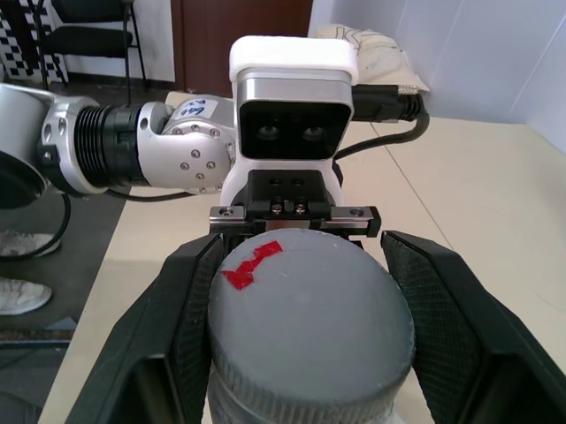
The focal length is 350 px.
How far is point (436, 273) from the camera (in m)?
0.07
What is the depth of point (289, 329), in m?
0.07
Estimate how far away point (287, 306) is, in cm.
7.6
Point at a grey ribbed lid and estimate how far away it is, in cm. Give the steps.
Pixel: (313, 342)
Endpoints: (210, 326), (412, 326)
Size in the image = 412 - 210 = 202 px
Physical size ≈ 4.3 cm
Depth = focal length × physical size / size in the image = 350 × 4.3 / 202 = 7.5 cm
